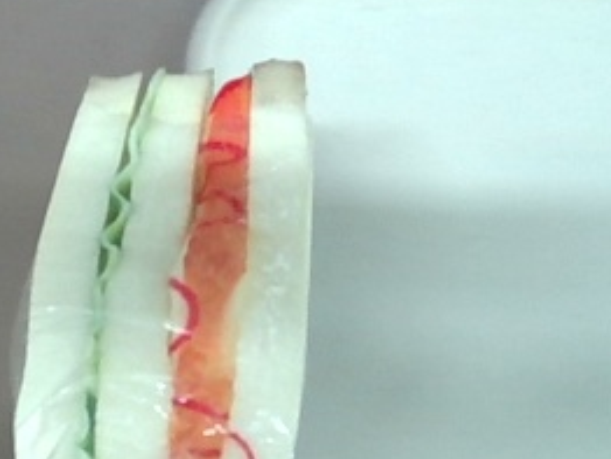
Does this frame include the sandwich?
Yes
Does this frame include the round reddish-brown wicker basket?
No
